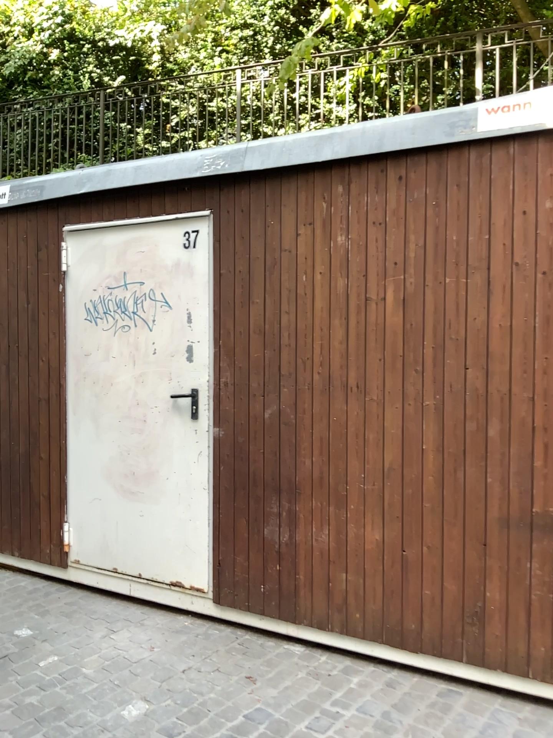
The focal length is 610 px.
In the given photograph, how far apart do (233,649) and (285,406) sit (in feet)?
3.89

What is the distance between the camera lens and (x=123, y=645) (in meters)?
2.98

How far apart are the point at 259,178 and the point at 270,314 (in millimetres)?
673

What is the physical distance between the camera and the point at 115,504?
11.5 feet

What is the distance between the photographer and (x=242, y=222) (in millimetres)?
3070

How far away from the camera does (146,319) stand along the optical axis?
3.37m

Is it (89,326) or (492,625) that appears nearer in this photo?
(492,625)

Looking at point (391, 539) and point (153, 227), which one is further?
point (153, 227)

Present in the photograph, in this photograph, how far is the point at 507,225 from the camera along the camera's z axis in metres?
2.48

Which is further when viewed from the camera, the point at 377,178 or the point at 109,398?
the point at 109,398

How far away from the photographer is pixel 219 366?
3.15 metres

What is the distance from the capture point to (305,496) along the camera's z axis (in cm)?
295

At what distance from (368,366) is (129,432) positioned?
146cm

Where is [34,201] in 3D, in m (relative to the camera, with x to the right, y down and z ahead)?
(-1.48, -1.01, 3.75)

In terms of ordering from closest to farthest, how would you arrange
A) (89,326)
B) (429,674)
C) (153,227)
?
(429,674)
(153,227)
(89,326)

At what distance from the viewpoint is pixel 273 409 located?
3014 millimetres

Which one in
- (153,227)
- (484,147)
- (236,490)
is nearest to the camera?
(484,147)

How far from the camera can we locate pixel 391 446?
2.74m

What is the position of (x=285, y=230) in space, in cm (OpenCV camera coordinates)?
(4, -66, 296)

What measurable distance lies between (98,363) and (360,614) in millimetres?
1968

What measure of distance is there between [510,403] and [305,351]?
946mm

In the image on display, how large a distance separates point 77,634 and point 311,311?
200 cm

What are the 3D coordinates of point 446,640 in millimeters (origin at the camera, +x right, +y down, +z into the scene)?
(732, 1183, 2660)
